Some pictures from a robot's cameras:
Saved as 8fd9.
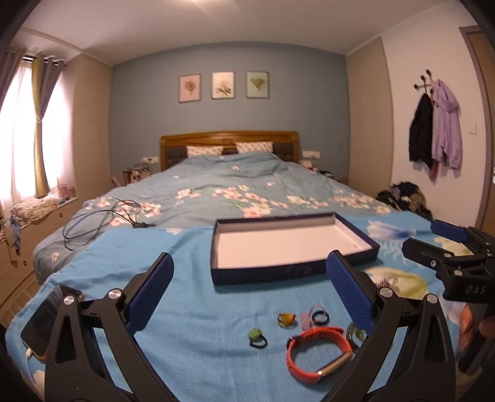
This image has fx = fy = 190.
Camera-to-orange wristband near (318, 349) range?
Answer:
The z-distance from the camera to the orange wristband near (318, 349) is 14.4 centimeters.
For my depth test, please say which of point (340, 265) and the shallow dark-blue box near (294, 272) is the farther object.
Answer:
In this photo, of point (340, 265) and the shallow dark-blue box near (294, 272), the more distant one is the shallow dark-blue box near (294, 272).
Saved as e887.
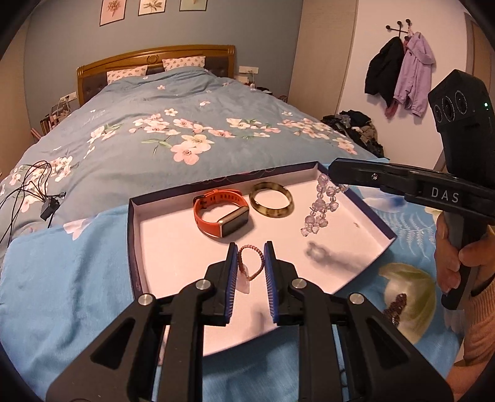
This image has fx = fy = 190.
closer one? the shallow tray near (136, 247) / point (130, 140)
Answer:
Comparing the shallow tray near (136, 247) with point (130, 140), the nearer to the camera is the shallow tray near (136, 247).
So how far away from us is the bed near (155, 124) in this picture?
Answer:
The bed near (155, 124) lies at roughly 54.6 centimeters from the camera.
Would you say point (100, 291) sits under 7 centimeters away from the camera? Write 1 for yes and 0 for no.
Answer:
0
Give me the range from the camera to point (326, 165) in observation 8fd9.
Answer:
Relative to the camera, point (326, 165) in observation 8fd9 sits at a depth of 254.0 centimeters.
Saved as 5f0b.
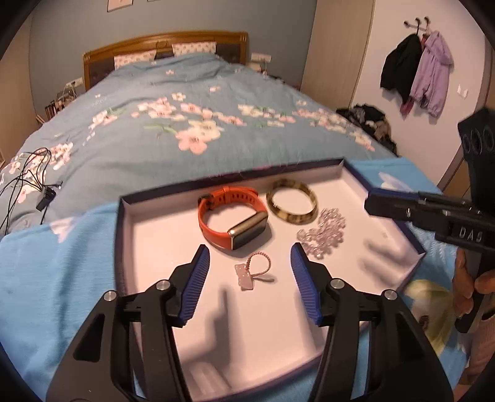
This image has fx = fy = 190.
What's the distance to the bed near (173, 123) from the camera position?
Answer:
In camera coordinates, the bed near (173, 123) has a depth of 41.0 centimeters.
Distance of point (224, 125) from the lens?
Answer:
From where the picture was taken, point (224, 125) is about 47.3 centimeters away.
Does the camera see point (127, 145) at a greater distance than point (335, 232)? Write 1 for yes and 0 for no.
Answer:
1
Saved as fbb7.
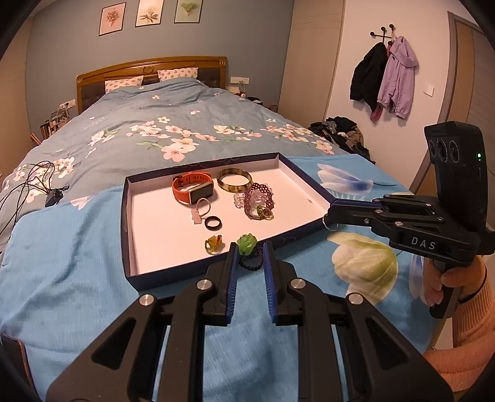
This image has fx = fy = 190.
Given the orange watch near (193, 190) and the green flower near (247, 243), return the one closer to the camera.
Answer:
Depth-wise, of the orange watch near (193, 190) and the green flower near (247, 243), the nearer is the green flower.
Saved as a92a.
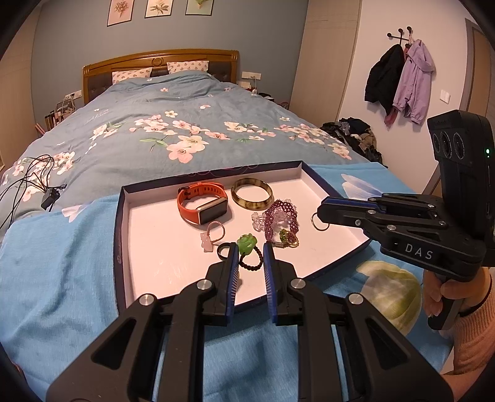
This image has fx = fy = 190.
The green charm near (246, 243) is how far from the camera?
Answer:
The estimated depth of the green charm near (246, 243) from the camera is 12.8 centimeters.
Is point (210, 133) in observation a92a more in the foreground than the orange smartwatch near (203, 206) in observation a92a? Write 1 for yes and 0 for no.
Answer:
0
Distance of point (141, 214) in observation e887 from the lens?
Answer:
From the lens, point (141, 214) in observation e887 is about 20.9 centimeters away.
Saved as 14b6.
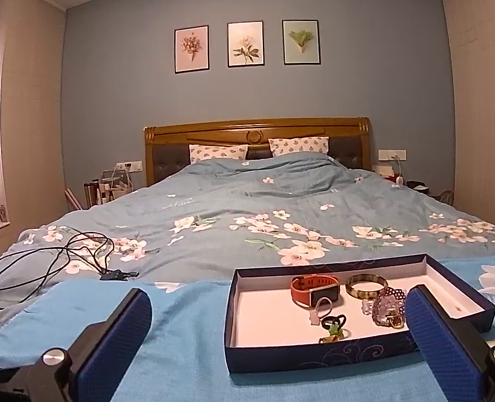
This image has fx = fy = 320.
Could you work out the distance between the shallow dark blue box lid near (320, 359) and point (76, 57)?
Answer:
Between the shallow dark blue box lid near (320, 359) and point (76, 57), the distance is 313.1 centimeters.
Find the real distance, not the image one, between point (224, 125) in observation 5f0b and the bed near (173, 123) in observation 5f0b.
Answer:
The distance of point (224, 125) in observation 5f0b from the bed near (173, 123) in observation 5f0b is about 13.2 centimeters.
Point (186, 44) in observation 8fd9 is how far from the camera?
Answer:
Point (186, 44) in observation 8fd9 lies at roughly 187.5 centimeters from the camera.
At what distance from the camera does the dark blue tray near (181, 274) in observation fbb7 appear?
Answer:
The estimated depth of the dark blue tray near (181, 274) in observation fbb7 from the camera is 16.9 centimeters.
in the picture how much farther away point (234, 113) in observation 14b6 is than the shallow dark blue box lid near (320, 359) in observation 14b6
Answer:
Relative to the shallow dark blue box lid near (320, 359) in observation 14b6, point (234, 113) in observation 14b6 is further back by 217.3 centimeters.
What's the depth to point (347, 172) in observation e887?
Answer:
Point (347, 172) in observation e887 lies at roughly 13.6 centimeters from the camera.
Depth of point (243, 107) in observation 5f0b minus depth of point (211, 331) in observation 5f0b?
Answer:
The depth of point (243, 107) in observation 5f0b minus the depth of point (211, 331) in observation 5f0b comes out to 59.2 centimeters.
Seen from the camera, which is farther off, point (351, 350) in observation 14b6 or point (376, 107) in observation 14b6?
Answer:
Checking point (351, 350) in observation 14b6 against point (376, 107) in observation 14b6, the farther from the camera turns out to be point (376, 107) in observation 14b6.
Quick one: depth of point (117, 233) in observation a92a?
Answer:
In camera coordinates, point (117, 233) in observation a92a has a depth of 16.4 centimeters.
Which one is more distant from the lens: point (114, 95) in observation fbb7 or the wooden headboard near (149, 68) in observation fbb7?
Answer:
Comparing how far point (114, 95) in observation fbb7 and the wooden headboard near (149, 68) in observation fbb7 are from the camera, the farther is the wooden headboard near (149, 68) in observation fbb7.
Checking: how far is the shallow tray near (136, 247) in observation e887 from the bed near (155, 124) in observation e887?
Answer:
A straight line from the shallow tray near (136, 247) in observation e887 to the bed near (155, 124) in observation e887 would be 51.9 centimeters long.
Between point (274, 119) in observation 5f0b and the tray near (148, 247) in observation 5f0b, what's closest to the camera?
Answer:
In the depth comparison of point (274, 119) in observation 5f0b and the tray near (148, 247) in observation 5f0b, the closer one is the tray near (148, 247) in observation 5f0b.
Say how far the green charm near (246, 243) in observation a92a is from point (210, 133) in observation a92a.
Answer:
In the real scene, the green charm near (246, 243) in observation a92a and point (210, 133) in observation a92a are separated by 57.1 centimeters, point to point.
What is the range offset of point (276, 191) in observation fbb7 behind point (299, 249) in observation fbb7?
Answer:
The extra depth of point (276, 191) in observation fbb7 over point (299, 249) in observation fbb7 is 9.3 centimeters.
